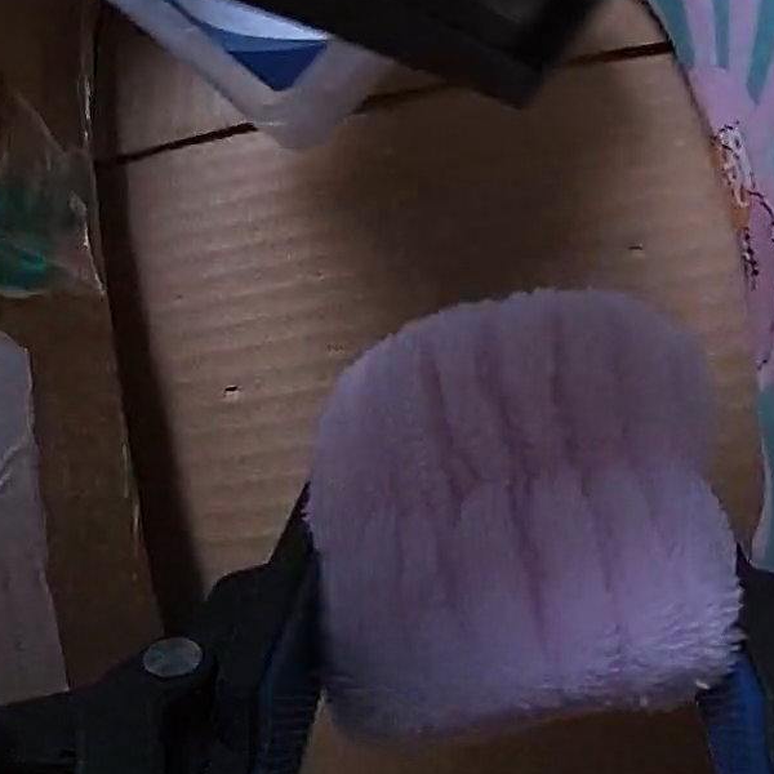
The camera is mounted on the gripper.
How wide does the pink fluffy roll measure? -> Something like 4.9 centimetres.
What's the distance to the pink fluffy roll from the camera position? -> 8.9 centimetres or so.
